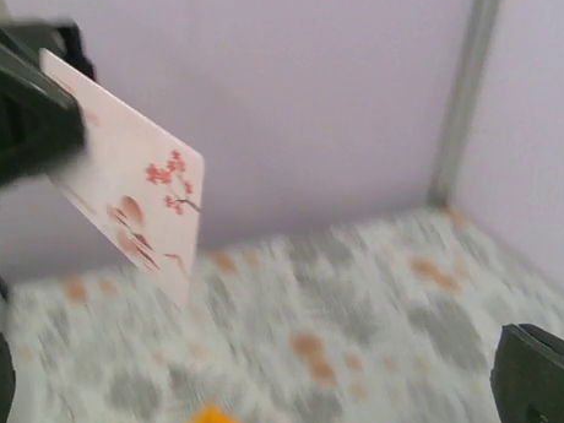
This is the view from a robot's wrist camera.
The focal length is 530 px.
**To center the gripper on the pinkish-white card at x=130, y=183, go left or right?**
left

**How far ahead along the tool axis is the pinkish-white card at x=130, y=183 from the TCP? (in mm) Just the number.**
72

